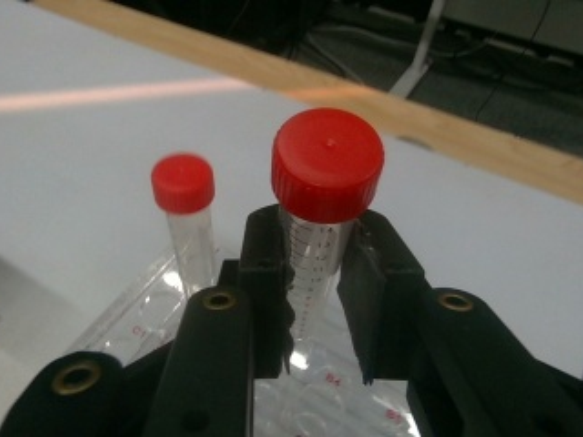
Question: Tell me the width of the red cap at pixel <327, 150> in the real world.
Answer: 0.016 meters

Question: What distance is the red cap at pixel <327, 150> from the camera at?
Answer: 0.059 meters

